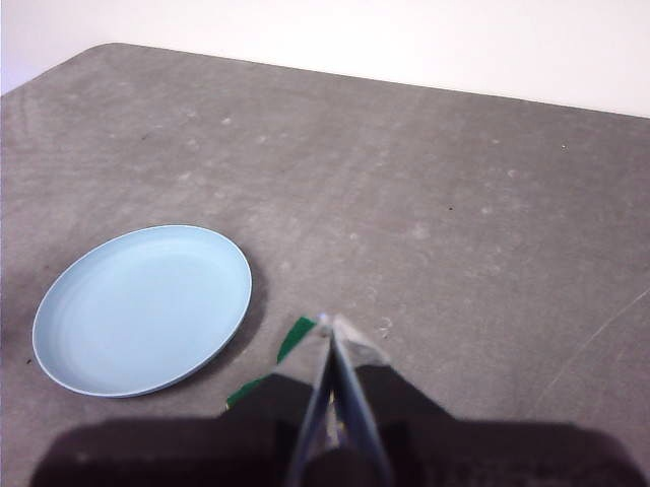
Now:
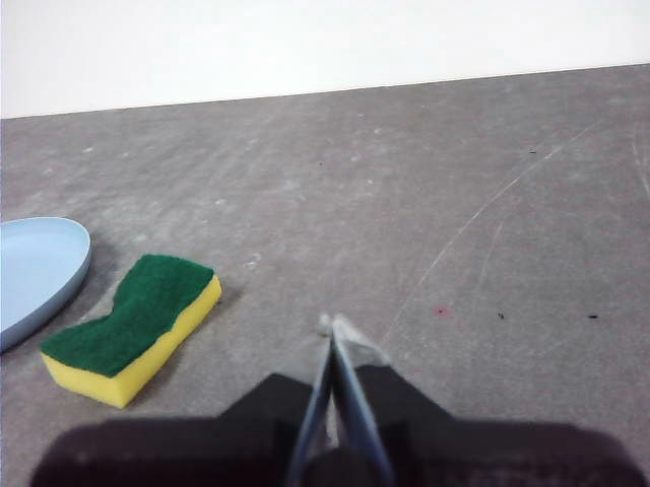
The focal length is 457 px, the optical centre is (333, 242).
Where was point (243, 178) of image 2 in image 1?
[374, 207]
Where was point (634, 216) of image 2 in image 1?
out of view
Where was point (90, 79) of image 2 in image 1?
[227, 28]
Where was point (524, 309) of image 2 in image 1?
hidden
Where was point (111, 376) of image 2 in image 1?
hidden
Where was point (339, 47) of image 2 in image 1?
[488, 51]
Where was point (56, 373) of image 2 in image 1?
hidden
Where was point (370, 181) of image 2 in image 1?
[499, 249]
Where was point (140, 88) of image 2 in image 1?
[273, 47]
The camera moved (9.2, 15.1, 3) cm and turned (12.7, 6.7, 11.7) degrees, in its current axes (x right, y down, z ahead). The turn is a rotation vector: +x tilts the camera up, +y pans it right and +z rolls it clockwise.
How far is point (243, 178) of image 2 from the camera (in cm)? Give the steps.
Same point in image 1: (374, 207)
Lens distortion: small
Without the rotation = (374, 207) rotated by (-12.7, -6.7, -11.7) degrees = (323, 306)
Parallax in y = 306 - 178 = 128 px
Pixels from centre = 306 - 242 = 64 px
Depth = (focal length × move down - pixels from centre × move ahead) / parallax = (457 × 15.1 - 64 × 3) / 128 = (6900.7 - 192) / 128 = 6708.7 / 128 = 52.4 cm
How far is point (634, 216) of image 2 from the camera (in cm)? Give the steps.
Same point in image 1: out of view, so can't triangulate
Estimated depth ≈ 35.9 cm
